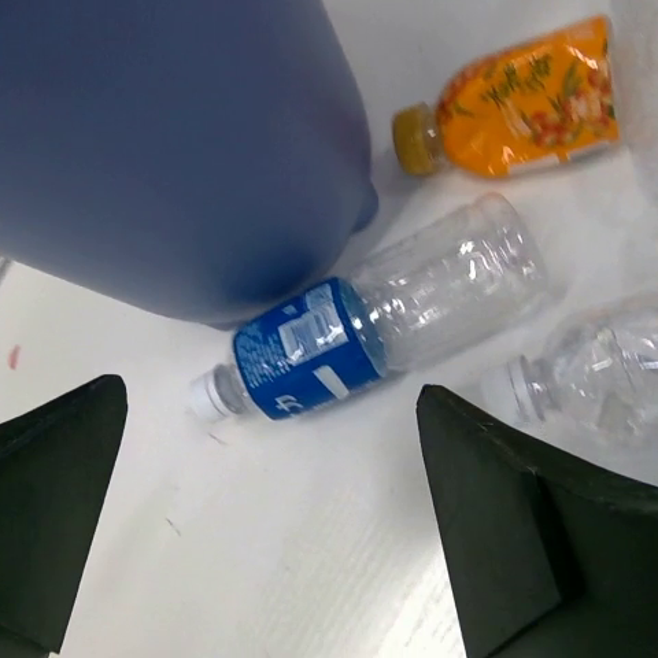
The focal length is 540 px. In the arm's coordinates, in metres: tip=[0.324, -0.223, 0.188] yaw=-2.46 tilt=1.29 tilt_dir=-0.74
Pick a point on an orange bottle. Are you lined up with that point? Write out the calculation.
Orange bottle: at (529, 106)
Going straight down, the gripper lands at: (424, 467)
Error right in the picture ≈ 0.083 m
Error up in the picture ≈ 0.175 m
Picture right, in the arm's axes = (cos(yaw), sin(yaw)) = (cos(-2.46), sin(-2.46)) = (-0.777, -0.630)
Picture up, in the arm's axes = (-sin(yaw), cos(yaw)) = (0.630, -0.777)
Move = error right * picture right + error up * picture up = 0.083 * (-0.777, -0.630) + 0.175 * (0.630, -0.777) = (0.046, -0.188) m
Target = tip + move = (0.324, -0.223) + (0.046, -0.188) = (0.370, -0.411) m
Distance to move = sqrt(0.046^2 + (-0.188)^2) = 0.194 m
Lined up (within 0.02 m)? 0.194 >= 0.02, so no
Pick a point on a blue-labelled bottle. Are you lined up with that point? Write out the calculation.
Blue-labelled bottle: at (444, 288)
Going straight down, the gripper lands at: (424, 467)
Error right in the picture ≈ 0.021 m
Error up in the picture ≈ 0.102 m
Picture right, in the arm's axes = (cos(yaw), sin(yaw)) = (cos(-2.46), sin(-2.46)) = (-0.777, -0.630)
Picture up, in the arm's axes = (-sin(yaw), cos(yaw)) = (0.630, -0.777)
Move = error right * picture right + error up * picture up = 0.021 * (-0.777, -0.630) + 0.102 * (0.630, -0.777) = (0.048, -0.092) m
Target = tip + move = (0.324, -0.223) + (0.048, -0.092) = (0.372, -0.315) m
Distance to move = sqrt(0.048^2 + (-0.092)^2) = 0.104 m
Lined up (within 0.02 m)? 0.104 >= 0.02, so no
